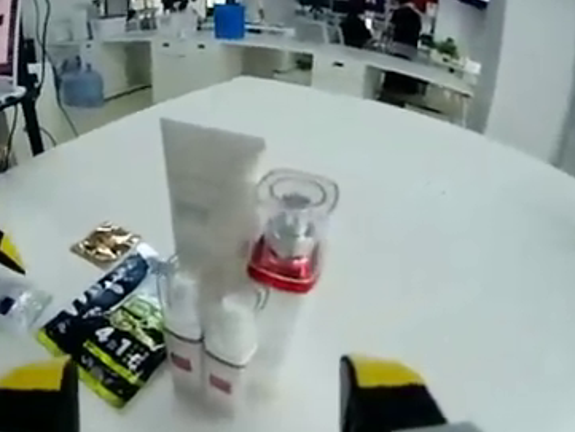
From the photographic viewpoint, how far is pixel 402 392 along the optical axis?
0.09 m

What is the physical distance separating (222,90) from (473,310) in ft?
2.94

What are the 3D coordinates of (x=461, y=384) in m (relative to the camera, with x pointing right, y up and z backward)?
(0.167, -0.148, -0.248)

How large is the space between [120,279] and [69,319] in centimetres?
6.9

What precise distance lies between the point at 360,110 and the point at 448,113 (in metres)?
2.12

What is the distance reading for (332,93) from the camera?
1068mm

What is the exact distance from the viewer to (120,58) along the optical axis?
300.6 cm

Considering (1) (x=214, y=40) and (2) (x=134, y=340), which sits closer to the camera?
(2) (x=134, y=340)

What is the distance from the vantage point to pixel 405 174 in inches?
23.30

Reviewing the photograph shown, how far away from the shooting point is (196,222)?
0.17m

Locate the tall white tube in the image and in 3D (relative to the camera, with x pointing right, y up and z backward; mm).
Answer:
(212,208), at (-38, 4, -168)

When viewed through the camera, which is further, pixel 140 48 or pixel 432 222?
pixel 140 48

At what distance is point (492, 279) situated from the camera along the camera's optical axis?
0.37 metres

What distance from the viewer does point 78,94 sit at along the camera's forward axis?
2.81 metres

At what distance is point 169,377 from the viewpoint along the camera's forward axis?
225 mm

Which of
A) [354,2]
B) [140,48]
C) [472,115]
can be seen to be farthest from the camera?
[354,2]

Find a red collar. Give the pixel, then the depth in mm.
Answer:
[289, 238], 161 mm

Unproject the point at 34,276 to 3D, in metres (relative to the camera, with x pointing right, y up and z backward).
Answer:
(-0.262, -0.067, -0.275)

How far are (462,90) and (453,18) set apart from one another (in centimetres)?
318.0
